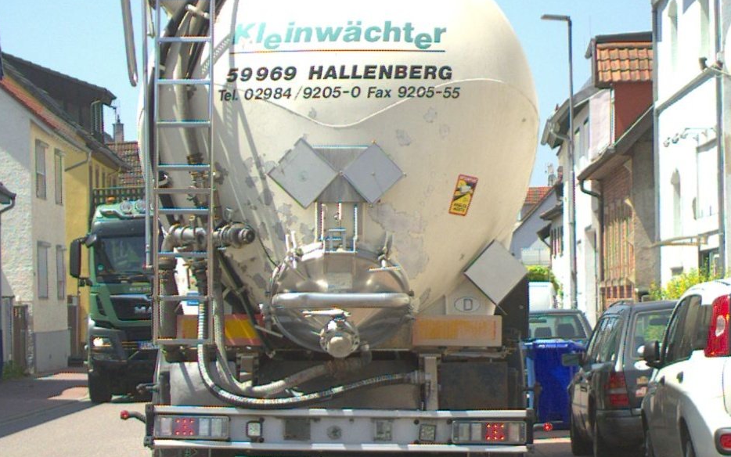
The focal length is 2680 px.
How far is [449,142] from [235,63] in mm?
1351

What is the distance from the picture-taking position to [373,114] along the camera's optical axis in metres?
15.8

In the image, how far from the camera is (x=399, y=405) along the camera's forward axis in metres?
16.2

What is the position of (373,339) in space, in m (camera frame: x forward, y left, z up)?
(15.76, -0.05, -0.65)

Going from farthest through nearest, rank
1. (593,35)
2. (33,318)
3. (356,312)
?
(33,318)
(593,35)
(356,312)

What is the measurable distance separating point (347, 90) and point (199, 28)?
105 centimetres

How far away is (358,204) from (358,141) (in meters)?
0.37

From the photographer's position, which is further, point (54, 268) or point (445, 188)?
point (54, 268)

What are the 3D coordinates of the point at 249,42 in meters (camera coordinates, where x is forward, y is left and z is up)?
(15.96, 0.69, 1.10)

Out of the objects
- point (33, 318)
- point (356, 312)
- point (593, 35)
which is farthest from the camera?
point (33, 318)

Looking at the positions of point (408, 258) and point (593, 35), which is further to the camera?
point (593, 35)

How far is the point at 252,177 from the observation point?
15.9 meters

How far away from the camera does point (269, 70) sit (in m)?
15.8

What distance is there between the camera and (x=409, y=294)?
15.9 m

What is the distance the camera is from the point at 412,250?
15800 millimetres

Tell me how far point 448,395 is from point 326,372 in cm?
80

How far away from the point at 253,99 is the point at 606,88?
4723 centimetres

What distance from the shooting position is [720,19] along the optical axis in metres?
41.0

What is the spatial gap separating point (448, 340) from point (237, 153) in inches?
68.4

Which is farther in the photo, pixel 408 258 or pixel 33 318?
pixel 33 318

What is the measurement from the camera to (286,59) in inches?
624

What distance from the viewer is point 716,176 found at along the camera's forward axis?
42137mm

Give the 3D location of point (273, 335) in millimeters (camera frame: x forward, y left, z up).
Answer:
(16334, 562, -646)
